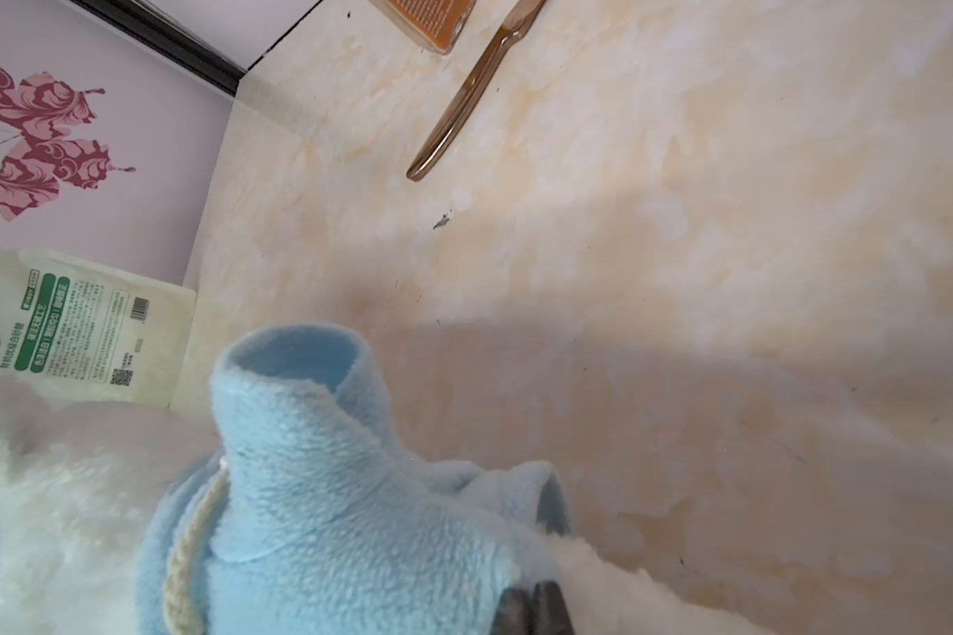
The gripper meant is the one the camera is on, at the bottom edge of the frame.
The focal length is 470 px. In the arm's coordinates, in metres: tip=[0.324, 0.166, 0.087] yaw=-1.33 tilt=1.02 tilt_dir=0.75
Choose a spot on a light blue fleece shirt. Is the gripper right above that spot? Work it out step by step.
Light blue fleece shirt: at (363, 556)
Where the gripper would land: (525, 609)
Gap right in the picture: about -0.018 m
Gap up in the picture: about 0.011 m
Picture right, in the arm's axes = (cos(yaw), sin(yaw)) = (cos(-1.33), sin(-1.33)) = (0.238, -0.971)
Picture up, in the arm's axes = (-sin(yaw), cos(yaw)) = (0.971, 0.238)
Move = gap right * picture right + gap up * picture up = -0.018 * (0.238, -0.971) + 0.011 * (0.971, 0.238) = (0.006, 0.020) m
Target = tip + move = (0.324, 0.166) + (0.006, 0.020) = (0.330, 0.186) m
Distance to move = sqrt(0.006^2 + 0.020^2) = 0.021 m
Lined up (within 0.02 m)? 0.021 >= 0.02, so no
